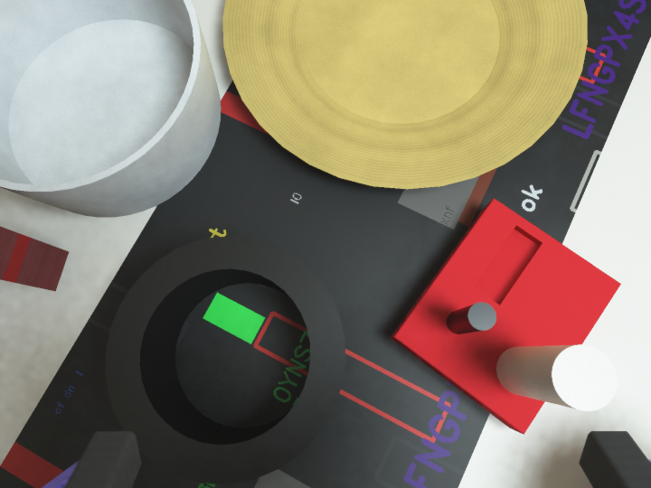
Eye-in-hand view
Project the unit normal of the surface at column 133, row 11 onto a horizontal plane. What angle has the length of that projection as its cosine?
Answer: 6 deg
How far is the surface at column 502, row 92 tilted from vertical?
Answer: 69 deg
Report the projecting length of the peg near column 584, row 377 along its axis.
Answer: 0.065 metres
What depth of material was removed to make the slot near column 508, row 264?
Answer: 0.006 metres
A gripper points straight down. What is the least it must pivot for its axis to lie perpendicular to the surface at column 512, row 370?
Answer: 90 deg
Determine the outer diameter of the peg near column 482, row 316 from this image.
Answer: 0.012 metres
